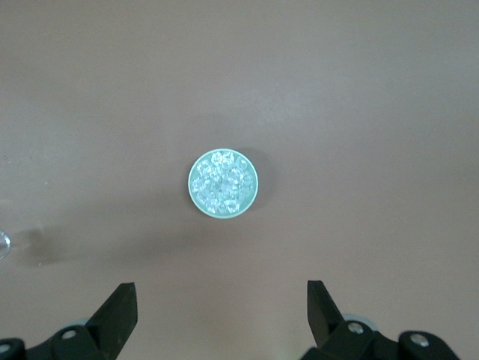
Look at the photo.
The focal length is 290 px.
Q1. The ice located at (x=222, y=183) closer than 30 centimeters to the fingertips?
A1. no

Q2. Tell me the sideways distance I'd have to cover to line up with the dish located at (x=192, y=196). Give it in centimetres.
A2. The horizontal offset in the image from the tool tip to the dish located at (x=192, y=196) is 8.0 centimeters to the left.

